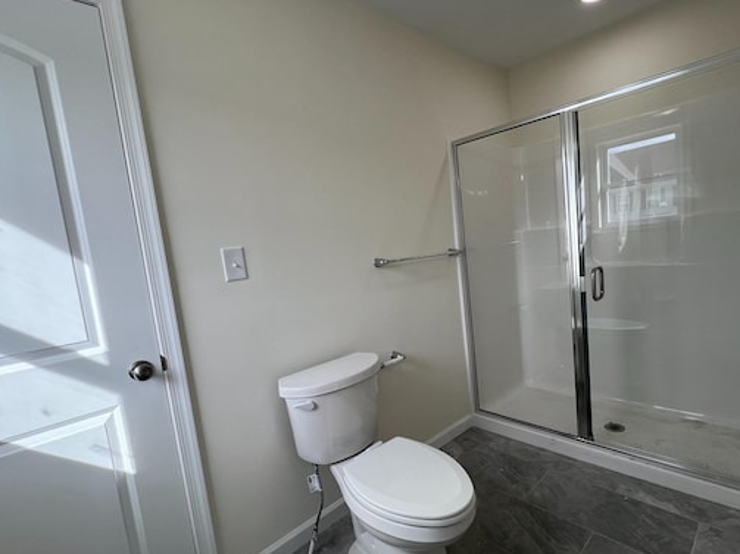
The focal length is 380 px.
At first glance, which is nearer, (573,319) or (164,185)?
(164,185)

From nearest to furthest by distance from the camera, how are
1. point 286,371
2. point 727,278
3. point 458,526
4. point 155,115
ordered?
point 458,526 → point 155,115 → point 286,371 → point 727,278

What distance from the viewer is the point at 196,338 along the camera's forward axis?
4.30ft

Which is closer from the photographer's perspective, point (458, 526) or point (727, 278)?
point (458, 526)

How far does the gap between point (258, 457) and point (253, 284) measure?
2.15 feet

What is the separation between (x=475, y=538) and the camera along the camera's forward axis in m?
1.47

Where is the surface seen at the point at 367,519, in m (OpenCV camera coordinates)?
(-0.01, 0.73, 1.12)

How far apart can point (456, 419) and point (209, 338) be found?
155cm

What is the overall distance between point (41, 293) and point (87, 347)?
182mm

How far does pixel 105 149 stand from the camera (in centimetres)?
116

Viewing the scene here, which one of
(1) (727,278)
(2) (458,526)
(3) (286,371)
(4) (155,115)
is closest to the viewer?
(2) (458,526)

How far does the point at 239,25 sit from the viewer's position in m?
1.44

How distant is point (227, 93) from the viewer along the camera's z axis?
1.40m

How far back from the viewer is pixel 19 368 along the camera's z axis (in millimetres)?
1045

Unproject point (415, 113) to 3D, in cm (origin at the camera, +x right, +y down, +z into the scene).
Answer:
(25, -86, 204)

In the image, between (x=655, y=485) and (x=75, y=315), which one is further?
(x=655, y=485)

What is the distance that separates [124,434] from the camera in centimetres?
118

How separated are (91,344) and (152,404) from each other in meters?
0.25

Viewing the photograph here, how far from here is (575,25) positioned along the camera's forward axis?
2088 millimetres

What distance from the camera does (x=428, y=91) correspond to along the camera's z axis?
210 centimetres

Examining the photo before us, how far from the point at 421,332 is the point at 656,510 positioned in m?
1.27

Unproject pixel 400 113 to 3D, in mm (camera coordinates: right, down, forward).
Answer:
(166, -827, 1963)

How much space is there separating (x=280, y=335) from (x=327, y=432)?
1.34 ft
